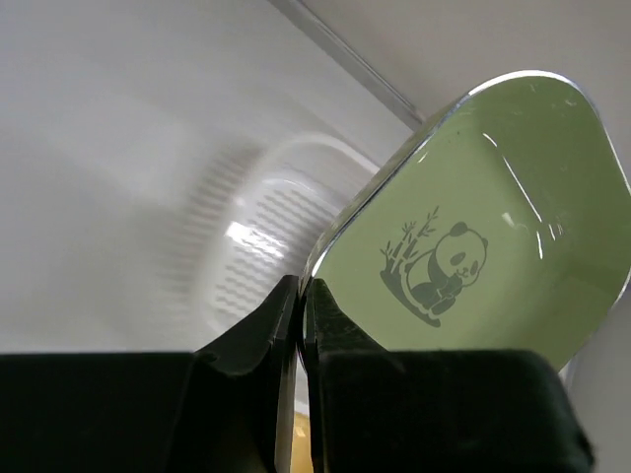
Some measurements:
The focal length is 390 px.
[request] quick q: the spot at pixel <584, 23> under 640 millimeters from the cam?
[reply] yes
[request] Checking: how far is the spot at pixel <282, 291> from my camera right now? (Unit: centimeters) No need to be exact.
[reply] 13 centimeters
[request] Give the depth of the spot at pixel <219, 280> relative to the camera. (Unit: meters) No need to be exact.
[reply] 0.39 meters
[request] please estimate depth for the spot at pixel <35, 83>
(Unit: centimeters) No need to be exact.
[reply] 31 centimeters
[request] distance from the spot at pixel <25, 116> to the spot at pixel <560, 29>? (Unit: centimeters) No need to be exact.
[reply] 47 centimeters
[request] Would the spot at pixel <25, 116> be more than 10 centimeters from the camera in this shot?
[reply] yes
